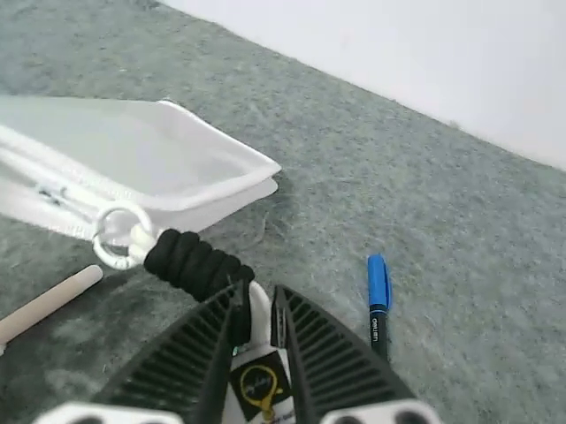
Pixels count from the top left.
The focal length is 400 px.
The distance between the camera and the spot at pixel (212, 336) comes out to 104 mm.
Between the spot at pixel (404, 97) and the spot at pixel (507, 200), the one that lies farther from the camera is the spot at pixel (404, 97).
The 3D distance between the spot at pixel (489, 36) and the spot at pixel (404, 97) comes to 107 mm.
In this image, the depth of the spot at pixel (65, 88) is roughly 393 mm.
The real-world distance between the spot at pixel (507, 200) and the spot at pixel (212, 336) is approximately 379 mm.
